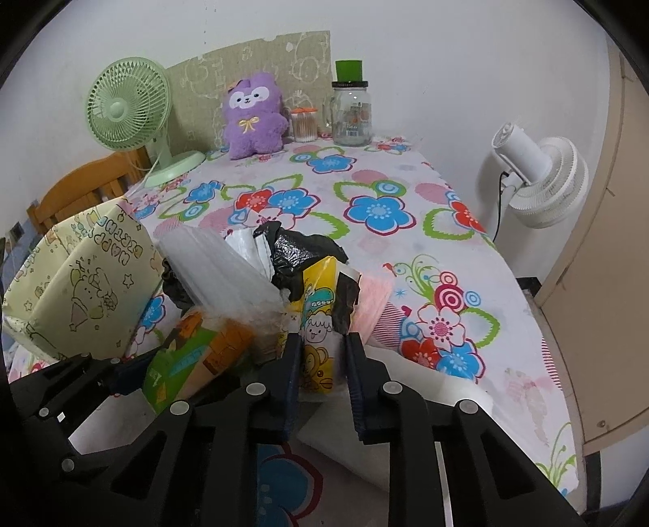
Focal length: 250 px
Q: Where along the depth axis is the spot at pixel x=271, y=324, counting from the camera? (Unit: meters)
A: 0.137 metres
Q: Work out whether the spot at pixel x=364, y=294 or the spot at pixel x=199, y=125 is the more distant one.
A: the spot at pixel x=199, y=125
Q: Checking: how far is the spot at pixel x=196, y=388 from my camera right now? (Unit: meters)
A: 0.101 metres
Q: Which one's further back, the spot at pixel x=222, y=141 or the spot at pixel x=174, y=382?
A: the spot at pixel x=222, y=141
